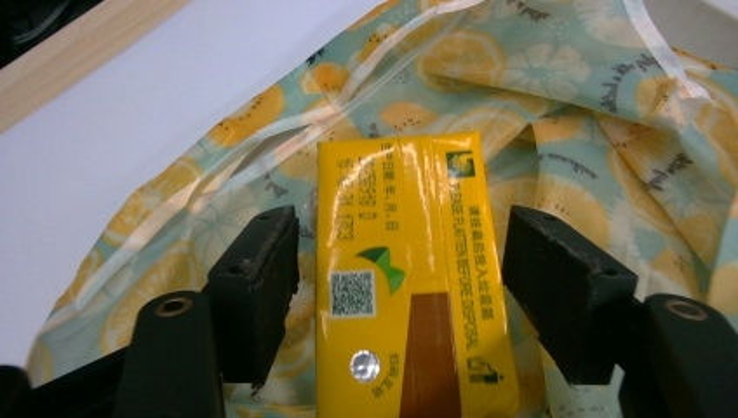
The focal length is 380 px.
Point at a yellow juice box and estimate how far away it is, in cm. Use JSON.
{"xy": [413, 361], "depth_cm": 7.5}
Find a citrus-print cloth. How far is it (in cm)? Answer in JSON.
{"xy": [629, 129], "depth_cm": 16.3}
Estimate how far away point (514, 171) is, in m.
0.187
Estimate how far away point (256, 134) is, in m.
0.188
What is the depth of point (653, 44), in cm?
16.1
